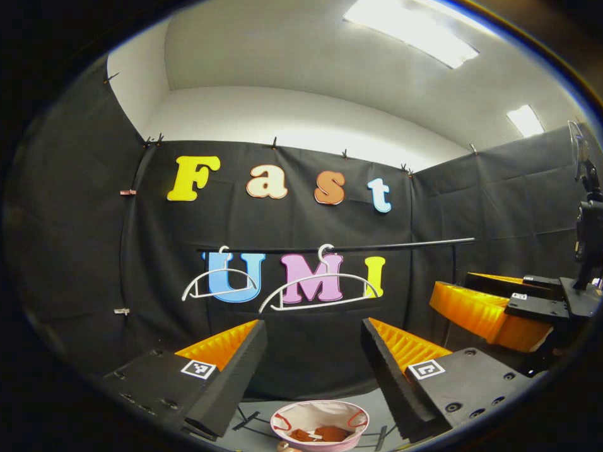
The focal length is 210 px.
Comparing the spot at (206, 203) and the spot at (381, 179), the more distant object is the spot at (381, 179).
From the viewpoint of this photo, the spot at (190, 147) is 105.7 cm away.
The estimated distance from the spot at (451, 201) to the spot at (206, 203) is 144.1 cm.
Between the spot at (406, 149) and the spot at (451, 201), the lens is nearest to the spot at (451, 201).
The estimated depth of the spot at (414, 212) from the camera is 110.9 cm.
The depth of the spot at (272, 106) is 172.2 cm.
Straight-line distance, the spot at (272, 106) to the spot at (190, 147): 112.6 cm.
